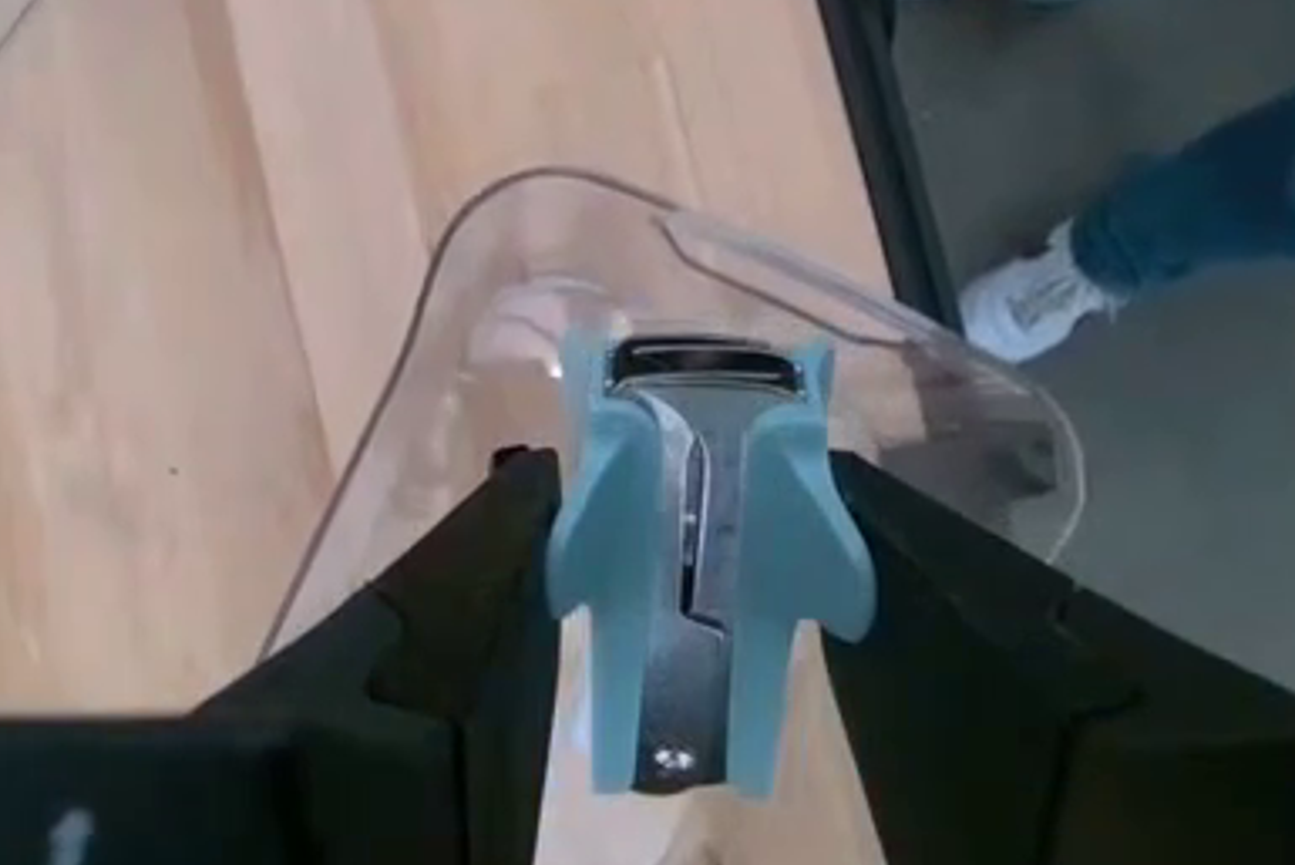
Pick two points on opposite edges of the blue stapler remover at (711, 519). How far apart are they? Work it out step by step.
True span ≈ 4.7 cm
Edges: (711, 338), (711, 782)
Apparent span = 782 - 338 = 444 px
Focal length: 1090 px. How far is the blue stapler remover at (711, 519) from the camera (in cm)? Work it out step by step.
Distance from the camera = focal length · true span / apparent span = 1090 · 4.7 / 444 = 11.5 cm
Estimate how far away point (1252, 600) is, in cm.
123.1
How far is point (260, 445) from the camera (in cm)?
35.3
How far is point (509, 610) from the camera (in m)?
0.07
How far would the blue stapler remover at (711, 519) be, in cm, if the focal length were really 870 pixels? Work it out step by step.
Distance from the camera = focal length · true span / apparent span = 870 · 4.7 / 444 = 9.2 cm
